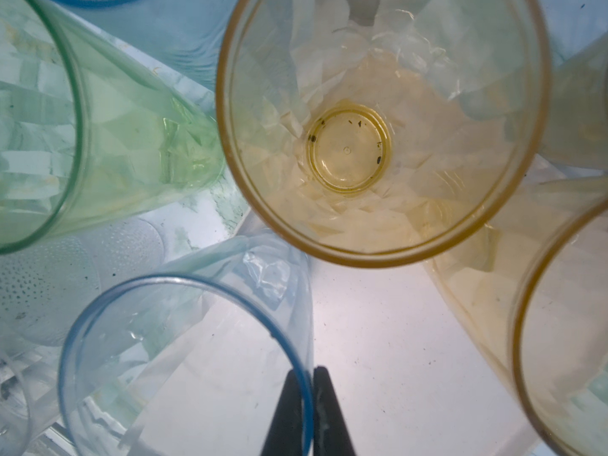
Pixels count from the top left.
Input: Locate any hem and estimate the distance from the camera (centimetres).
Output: No hem in view, so I can't say.
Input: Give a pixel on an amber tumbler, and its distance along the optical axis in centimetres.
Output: 380,121, 20 cm
